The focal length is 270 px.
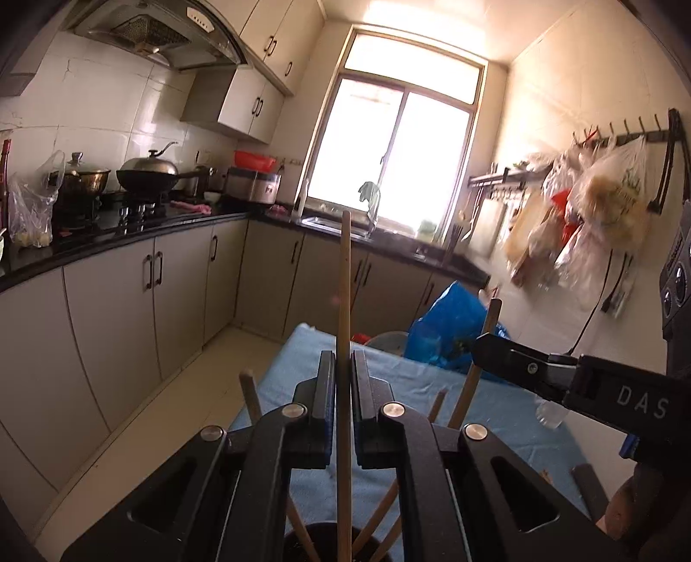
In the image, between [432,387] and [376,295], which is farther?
[376,295]

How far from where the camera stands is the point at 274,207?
5.547ft

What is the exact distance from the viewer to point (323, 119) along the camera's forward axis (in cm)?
176.5

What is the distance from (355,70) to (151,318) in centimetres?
220.1

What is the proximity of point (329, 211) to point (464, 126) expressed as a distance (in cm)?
130.3

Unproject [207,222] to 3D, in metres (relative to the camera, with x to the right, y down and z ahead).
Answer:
(-0.600, -0.292, 1.031)

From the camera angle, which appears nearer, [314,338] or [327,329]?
[314,338]

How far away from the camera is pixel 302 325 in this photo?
0.57 metres

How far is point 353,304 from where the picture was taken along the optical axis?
1522mm

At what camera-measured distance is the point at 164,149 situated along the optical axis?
0.84 meters

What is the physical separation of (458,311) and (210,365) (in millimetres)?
1243

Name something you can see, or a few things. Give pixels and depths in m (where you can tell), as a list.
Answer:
- upright wooden chopstick (344, 281): 0.146 m
- dark utensil cup (322, 538)

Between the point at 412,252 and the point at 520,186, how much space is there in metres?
0.77

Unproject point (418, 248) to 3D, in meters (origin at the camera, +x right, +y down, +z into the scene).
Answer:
(0.502, -0.272, 1.719)

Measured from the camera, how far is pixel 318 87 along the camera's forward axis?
1605 millimetres

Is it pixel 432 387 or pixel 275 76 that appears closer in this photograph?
pixel 432 387

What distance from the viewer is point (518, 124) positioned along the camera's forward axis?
119.3 centimetres

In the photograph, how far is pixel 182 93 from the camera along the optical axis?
99.0cm
